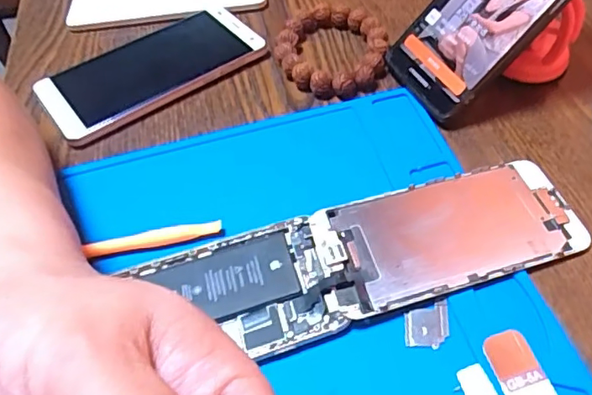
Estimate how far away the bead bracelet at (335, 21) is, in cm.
38.3
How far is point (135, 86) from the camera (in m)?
0.367
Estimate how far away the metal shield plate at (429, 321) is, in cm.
24.7
